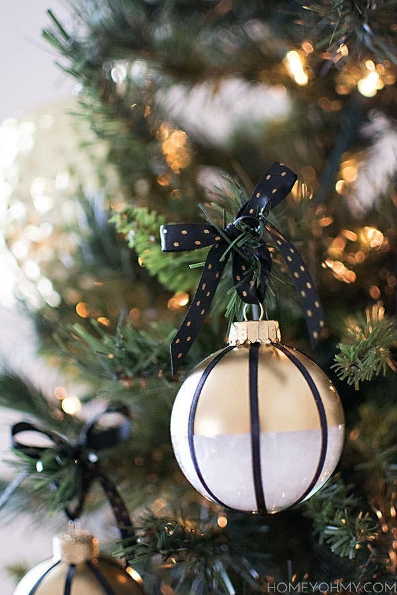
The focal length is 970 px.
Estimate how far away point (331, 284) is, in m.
0.493
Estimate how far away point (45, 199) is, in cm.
54.2
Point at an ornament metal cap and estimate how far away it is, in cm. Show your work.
Position in the image: (254, 332)
Edges: (229, 334), (279, 330)
Size in pixels = sqrt((279 - 229)**2 + (334 - 330)**2) = 50 px
Physical size ~ 2.0 cm
Depth = focal length * physical size / size in pixels = 970 * 2.0 / 50 = 38.8 cm
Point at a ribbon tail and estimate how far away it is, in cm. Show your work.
Position in the image: (198, 304)
Edges: (172, 374), (223, 240)
Size in pixels = sqrt((223 - 172)**2 + (374 - 240)**2) = 143 px
Physical size ~ 5.7 cm
Depth = focal length * physical size / size in pixels = 970 * 5.7 / 143 = 38.7 cm
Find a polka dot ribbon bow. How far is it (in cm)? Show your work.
Position in the image: (241, 260)
Edges: (172, 371), (295, 174)
Size in pixels = sqrt((295 - 172)**2 + (371 - 174)**2) = 232 px
Physical size ~ 9.2 cm
Depth = focal length * physical size / size in pixels = 970 * 9.2 / 232 = 38.5 cm
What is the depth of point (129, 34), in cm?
48.8
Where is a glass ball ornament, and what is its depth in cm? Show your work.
Position in the image: (257, 422)
Edges: (254, 320), (259, 512)
Size in pixels = sqrt((259 - 254)**2 + (512 - 320)**2) = 192 px
Physical size ~ 7.3 cm
Depth = focal length * physical size / size in pixels = 970 * 7.3 / 192 = 36.9 cm
